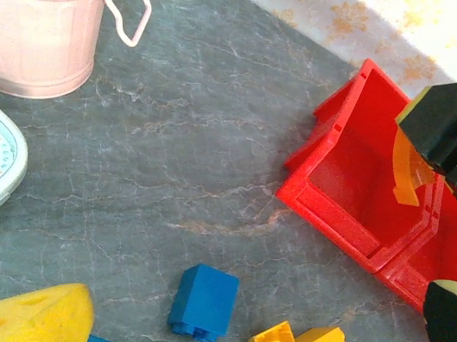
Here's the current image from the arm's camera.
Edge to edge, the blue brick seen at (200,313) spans 0.039 metres.
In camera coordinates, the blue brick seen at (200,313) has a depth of 0.217 metres.
